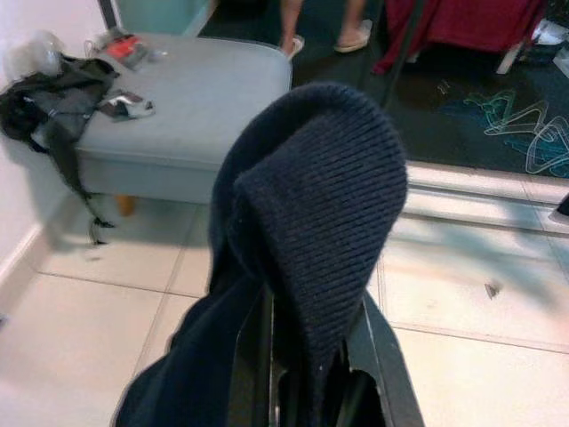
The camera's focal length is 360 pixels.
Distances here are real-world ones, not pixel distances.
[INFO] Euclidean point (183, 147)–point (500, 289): 939 mm
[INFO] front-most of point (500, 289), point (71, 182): point (71, 182)
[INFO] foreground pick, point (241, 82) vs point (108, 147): point (108, 147)
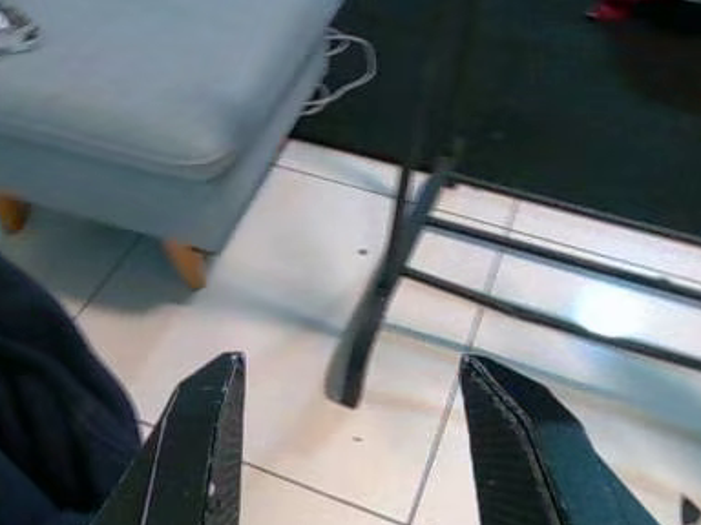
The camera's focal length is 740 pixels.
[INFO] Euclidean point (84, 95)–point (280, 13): 298 mm
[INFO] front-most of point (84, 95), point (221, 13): point (84, 95)
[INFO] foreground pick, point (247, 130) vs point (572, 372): point (247, 130)
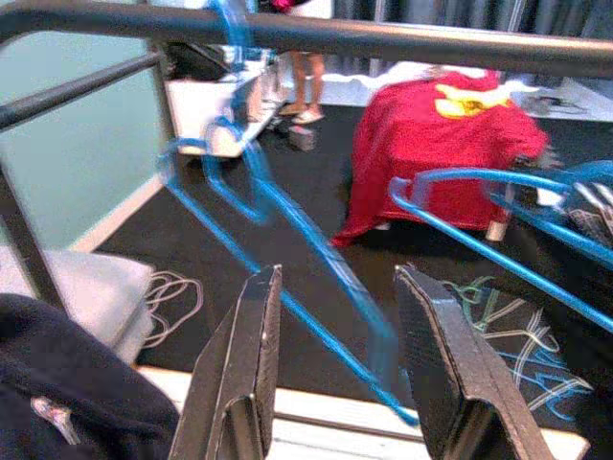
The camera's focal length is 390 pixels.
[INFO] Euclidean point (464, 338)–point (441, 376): 9 mm
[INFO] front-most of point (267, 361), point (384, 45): point (267, 361)
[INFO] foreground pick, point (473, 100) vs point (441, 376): point (441, 376)
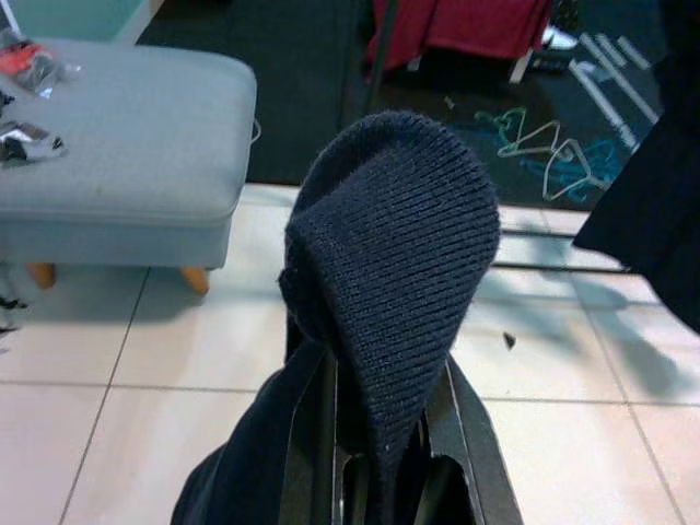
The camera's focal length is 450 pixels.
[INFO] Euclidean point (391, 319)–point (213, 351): 959 mm
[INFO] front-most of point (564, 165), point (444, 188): point (444, 188)
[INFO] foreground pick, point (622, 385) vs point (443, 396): point (443, 396)
